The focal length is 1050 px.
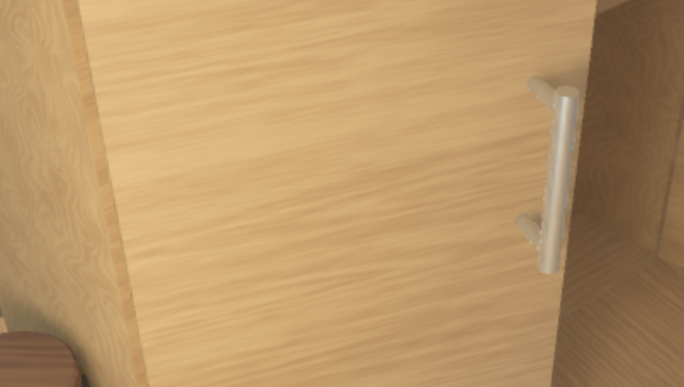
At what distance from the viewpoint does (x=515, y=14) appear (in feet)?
1.58

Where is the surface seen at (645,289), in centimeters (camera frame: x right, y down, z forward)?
(24.4, 7.7, 84.5)

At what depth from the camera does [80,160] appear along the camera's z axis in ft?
1.56

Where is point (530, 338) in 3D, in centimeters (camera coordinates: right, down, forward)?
(10.8, 8.3, 60.1)

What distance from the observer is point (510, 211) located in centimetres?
54.4

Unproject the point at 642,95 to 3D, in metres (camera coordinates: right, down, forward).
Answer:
(0.232, -0.075, 0.819)

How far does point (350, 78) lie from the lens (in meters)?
0.47

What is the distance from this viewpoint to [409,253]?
53.6 centimetres

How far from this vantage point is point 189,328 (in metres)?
0.51

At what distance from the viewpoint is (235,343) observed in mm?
529

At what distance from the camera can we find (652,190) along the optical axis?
847 mm

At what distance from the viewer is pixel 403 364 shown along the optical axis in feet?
1.89
